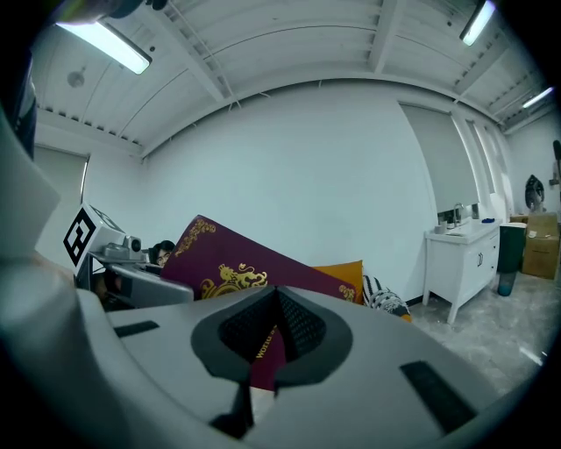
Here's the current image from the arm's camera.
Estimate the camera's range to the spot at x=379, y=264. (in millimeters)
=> 1048 mm or so.
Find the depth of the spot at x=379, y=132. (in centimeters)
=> Looks like 103.1 cm.
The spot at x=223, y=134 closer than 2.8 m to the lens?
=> yep
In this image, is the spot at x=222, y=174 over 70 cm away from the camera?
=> yep
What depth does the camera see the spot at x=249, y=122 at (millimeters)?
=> Its depth is about 1304 mm.
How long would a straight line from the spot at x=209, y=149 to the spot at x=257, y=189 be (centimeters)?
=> I get 86.7 cm.
